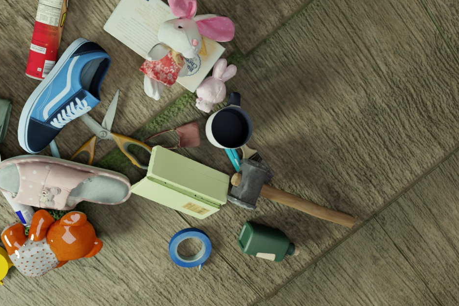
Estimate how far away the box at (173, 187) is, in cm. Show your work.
Opposite edges: (147, 168), (226, 202)
Actual size ≈ 17.6 cm
Apparent size = √((226 − 147)² + (202 − 168)²) = 86 px
Focal length ≈ 450 px
Distance from the camera = focal length × actual size / apparent size = 450 × 17.6 / 86 = 92.1 cm
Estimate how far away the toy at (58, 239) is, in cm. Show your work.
Opposite edges: (8, 255), (91, 223)
Actual size ≈ 18.1 cm
Apparent size = √((91 − 8)² + (255 − 223)²) = 89 px
Distance from the camera = focal length × actual size / apparent size = 450 × 18.1 / 89 = 91.5 cm
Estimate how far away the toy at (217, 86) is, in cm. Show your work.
Opposite edges: (232, 64), (199, 109)
Actual size ≈ 11.1 cm
Apparent size = √((232 − 199)² + (109 − 64)²) = 56 px
Distance from the camera = focal length × actual size / apparent size = 450 × 11.1 / 56 = 89.2 cm
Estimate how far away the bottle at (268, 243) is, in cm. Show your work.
Opposite edges: (239, 234), (298, 252)
Actual size ≈ 13.7 cm
Apparent size = √((298 − 239)² + (252 − 234)²) = 62 px
Distance from the camera = focal length × actual size / apparent size = 450 × 13.7 / 62 = 99.4 cm
